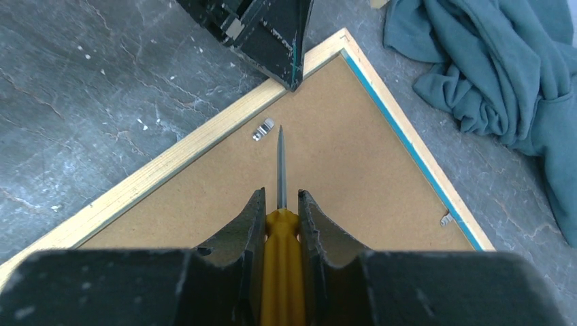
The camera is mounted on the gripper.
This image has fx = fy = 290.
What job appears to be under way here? Working on a framed board with a screwdriver
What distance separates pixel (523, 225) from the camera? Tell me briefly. Depth: 35.0 centimetres.
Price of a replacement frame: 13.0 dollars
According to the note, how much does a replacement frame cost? A replacement frame costs 13.0 dollars.
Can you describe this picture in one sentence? A gripper holds a screwdriver with a yellow handle over a brown board in a light wooden frame, with another black gripper and a bluish-green cloth nearby on a dark grey surface.
